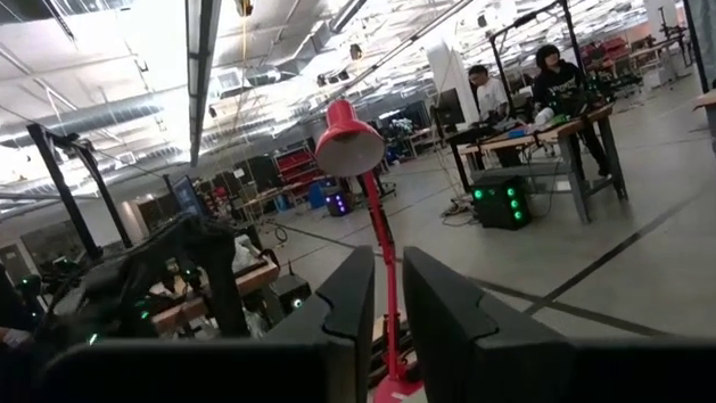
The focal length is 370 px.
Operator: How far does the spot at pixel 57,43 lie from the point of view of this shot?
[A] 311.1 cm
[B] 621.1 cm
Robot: [A] 311.1 cm
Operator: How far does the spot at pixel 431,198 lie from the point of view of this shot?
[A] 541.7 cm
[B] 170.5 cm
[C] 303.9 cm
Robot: [A] 541.7 cm
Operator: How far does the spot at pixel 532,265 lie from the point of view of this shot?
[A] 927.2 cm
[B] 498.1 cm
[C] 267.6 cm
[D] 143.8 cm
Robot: [C] 267.6 cm
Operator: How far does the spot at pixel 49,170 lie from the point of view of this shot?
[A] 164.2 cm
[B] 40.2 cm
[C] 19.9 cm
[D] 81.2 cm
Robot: [A] 164.2 cm
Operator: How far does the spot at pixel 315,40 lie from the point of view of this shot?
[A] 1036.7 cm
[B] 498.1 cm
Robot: [B] 498.1 cm
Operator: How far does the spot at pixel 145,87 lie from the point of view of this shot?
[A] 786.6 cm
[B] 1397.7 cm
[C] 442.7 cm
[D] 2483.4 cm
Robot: [C] 442.7 cm
